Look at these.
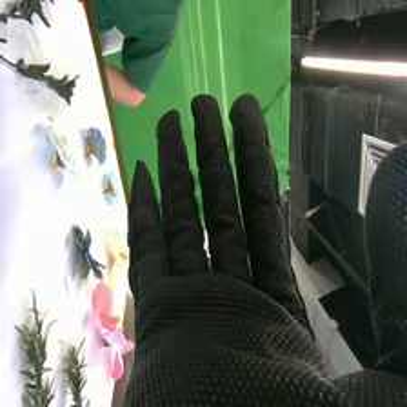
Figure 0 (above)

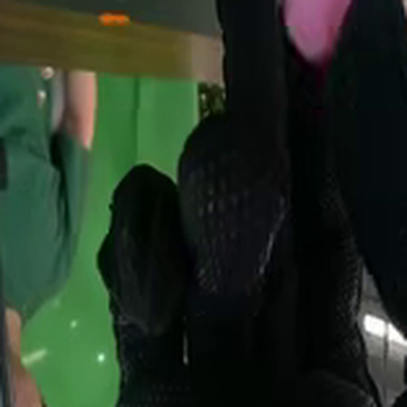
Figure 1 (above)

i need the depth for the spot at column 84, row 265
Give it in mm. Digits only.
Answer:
1063
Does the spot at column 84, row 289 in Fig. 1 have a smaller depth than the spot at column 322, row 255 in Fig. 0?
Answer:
Yep.
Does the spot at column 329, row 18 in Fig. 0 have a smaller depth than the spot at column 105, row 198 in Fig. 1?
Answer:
Nope.
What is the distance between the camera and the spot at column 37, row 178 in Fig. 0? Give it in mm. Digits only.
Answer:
183
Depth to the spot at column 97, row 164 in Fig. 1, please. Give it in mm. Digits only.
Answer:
1097
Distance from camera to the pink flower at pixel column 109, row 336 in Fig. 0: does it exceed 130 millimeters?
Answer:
Yep.
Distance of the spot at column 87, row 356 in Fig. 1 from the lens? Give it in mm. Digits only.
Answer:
1065
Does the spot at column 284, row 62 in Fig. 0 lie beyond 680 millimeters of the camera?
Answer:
Yep.
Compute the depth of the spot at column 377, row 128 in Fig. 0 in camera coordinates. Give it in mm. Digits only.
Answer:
1369
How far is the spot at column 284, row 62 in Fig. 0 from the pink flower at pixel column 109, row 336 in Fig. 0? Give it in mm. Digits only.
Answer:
1239
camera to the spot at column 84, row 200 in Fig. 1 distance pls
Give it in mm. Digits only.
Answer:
922
